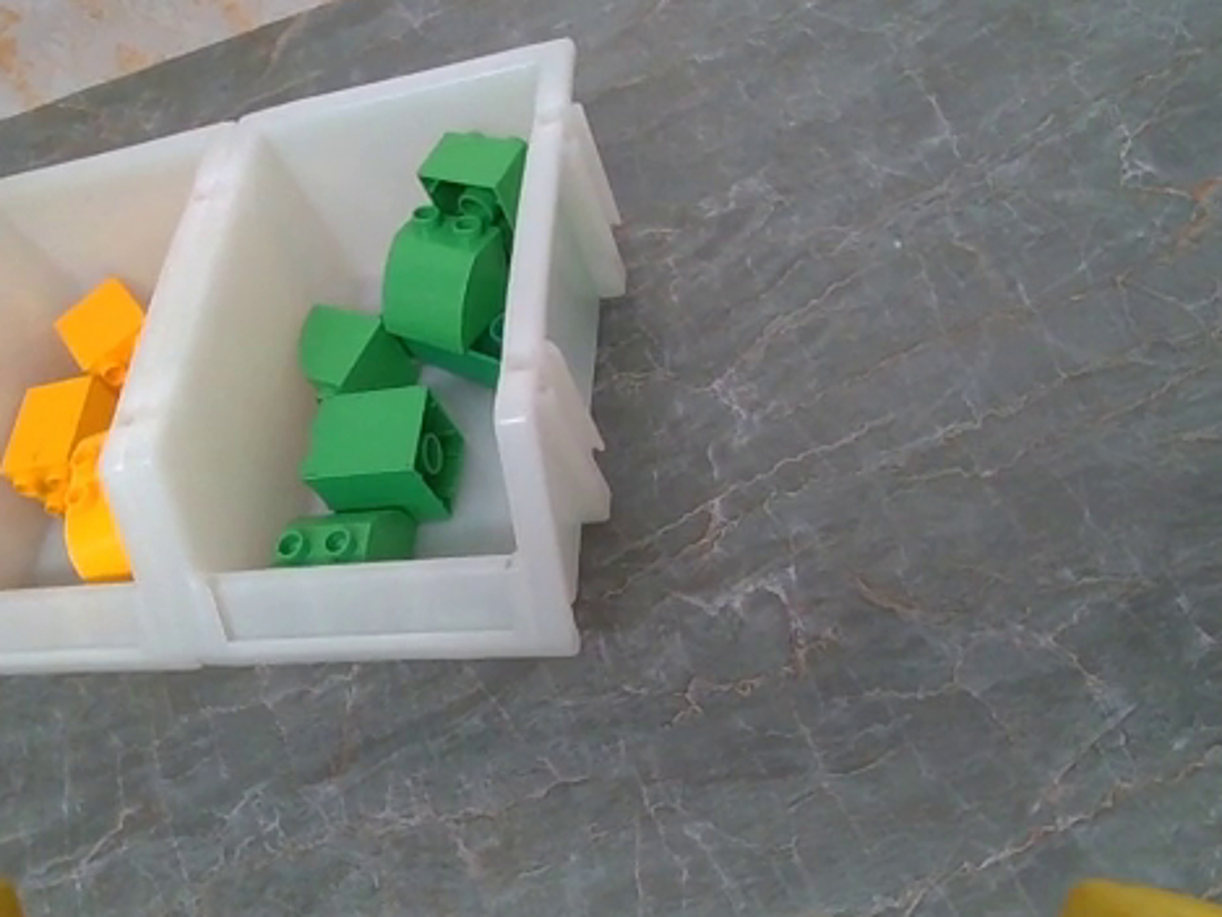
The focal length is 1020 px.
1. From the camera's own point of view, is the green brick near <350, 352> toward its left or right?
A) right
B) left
B
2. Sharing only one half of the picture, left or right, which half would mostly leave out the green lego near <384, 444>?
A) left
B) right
B
